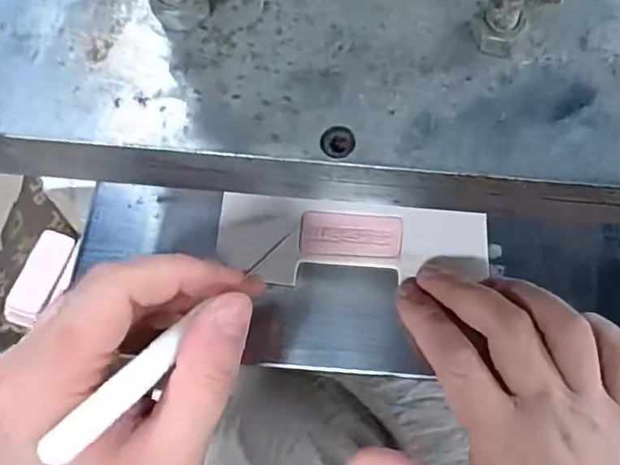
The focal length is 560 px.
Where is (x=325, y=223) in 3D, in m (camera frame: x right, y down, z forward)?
(0.010, -0.004, 0.291)

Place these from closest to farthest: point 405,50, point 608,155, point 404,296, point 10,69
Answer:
1. point 608,155
2. point 405,50
3. point 10,69
4. point 404,296

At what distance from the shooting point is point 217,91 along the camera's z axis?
21.4 cm

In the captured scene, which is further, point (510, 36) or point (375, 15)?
point (375, 15)

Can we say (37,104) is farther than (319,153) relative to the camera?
Yes

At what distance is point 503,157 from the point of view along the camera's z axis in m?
0.19

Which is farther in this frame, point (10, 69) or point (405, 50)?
point (10, 69)

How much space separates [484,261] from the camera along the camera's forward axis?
0.882 feet

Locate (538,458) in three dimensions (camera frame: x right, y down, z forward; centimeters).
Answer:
(9.3, 9.3, 20.8)

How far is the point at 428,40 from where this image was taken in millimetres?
205

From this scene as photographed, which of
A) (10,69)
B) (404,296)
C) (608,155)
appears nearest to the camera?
(608,155)

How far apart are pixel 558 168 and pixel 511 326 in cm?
7.5

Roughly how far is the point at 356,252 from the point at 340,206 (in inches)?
1.03

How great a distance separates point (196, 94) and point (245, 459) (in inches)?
10.72

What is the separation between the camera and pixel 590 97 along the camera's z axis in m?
0.19

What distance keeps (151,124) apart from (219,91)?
0.03 m

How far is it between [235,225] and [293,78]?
0.10 m

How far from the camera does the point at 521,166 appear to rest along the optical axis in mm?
184

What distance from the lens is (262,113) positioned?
0.21 metres

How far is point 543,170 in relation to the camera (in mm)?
182

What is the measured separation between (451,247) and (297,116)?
4.44 inches

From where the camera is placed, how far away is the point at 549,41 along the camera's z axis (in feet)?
0.65

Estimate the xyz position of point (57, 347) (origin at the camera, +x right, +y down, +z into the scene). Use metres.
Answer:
(-0.081, 0.039, 0.208)
